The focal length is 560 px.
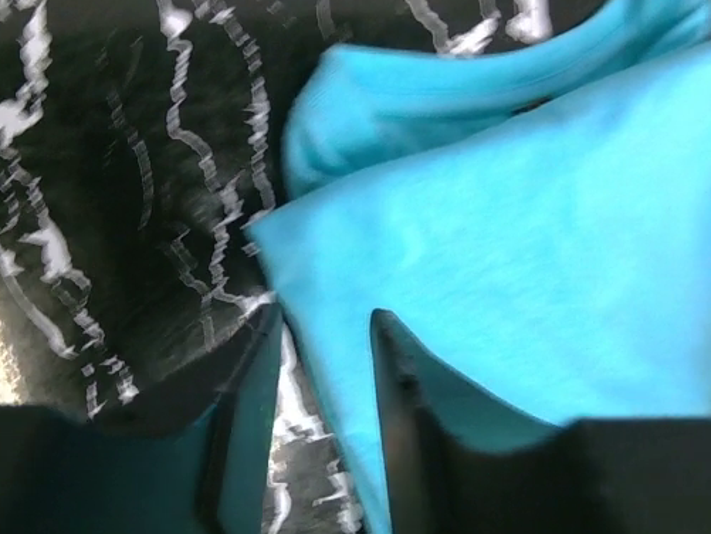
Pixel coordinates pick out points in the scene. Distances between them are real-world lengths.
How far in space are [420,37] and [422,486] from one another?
6.46 inches

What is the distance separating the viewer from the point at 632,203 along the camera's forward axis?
22.2cm

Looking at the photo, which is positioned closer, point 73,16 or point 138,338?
point 73,16

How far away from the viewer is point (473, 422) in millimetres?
76

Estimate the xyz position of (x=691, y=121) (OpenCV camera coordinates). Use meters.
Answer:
(0.134, -0.058, 0.223)

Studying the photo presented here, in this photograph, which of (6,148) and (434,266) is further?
(434,266)

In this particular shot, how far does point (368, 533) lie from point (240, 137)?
16.7 cm

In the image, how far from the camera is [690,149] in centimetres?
23.0

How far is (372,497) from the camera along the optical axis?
214 millimetres

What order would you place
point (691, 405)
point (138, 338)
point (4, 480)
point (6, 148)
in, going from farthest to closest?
point (691, 405) > point (138, 338) > point (6, 148) > point (4, 480)

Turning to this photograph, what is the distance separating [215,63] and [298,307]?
0.083 meters

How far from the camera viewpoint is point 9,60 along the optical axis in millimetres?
148

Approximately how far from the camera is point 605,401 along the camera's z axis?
22.6 centimetres

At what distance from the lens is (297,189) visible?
0.185 meters

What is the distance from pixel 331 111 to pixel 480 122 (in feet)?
0.216

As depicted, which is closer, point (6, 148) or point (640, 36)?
point (6, 148)

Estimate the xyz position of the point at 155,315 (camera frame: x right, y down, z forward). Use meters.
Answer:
(-0.065, 0.016, 0.178)

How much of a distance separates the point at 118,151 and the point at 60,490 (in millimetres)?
142

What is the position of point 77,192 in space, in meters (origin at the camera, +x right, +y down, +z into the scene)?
(-0.084, -0.022, 0.162)

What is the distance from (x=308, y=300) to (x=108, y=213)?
0.068 m

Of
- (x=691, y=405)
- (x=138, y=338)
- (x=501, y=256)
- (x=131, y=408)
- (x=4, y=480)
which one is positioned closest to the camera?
(x=4, y=480)

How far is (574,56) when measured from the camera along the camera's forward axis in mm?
232

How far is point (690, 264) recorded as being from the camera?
25.2 cm
